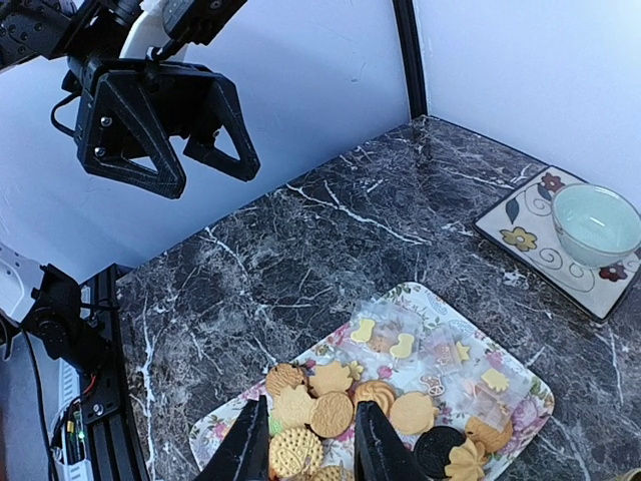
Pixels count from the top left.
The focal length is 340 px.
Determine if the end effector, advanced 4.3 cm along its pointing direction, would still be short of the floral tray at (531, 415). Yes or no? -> yes
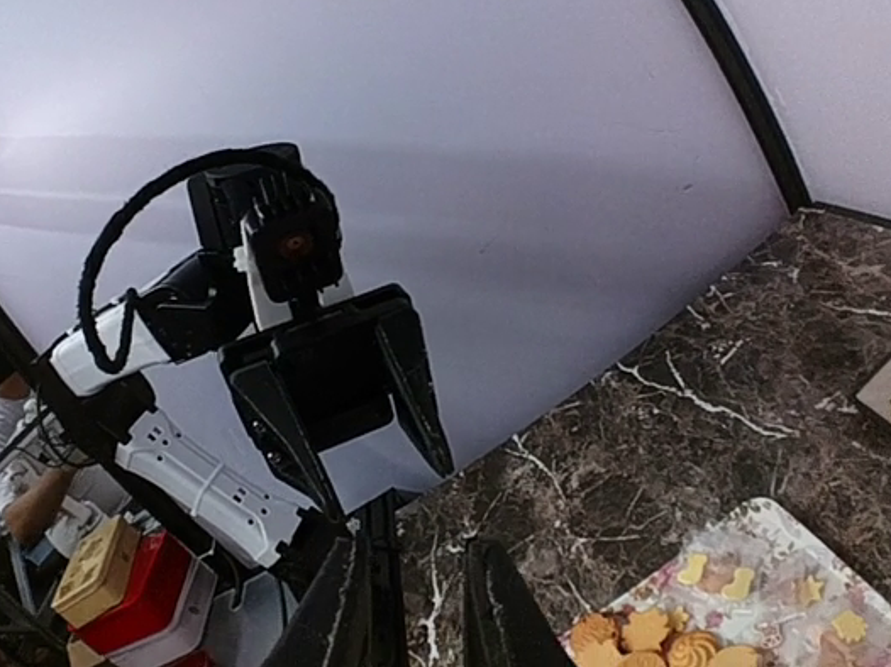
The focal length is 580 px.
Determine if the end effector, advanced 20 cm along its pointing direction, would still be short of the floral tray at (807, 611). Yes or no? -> no
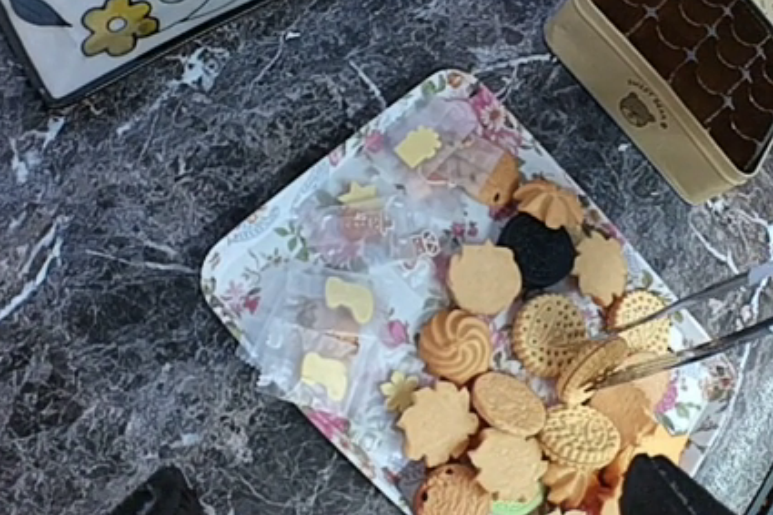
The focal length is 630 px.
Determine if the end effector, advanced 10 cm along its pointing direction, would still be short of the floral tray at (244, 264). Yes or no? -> yes
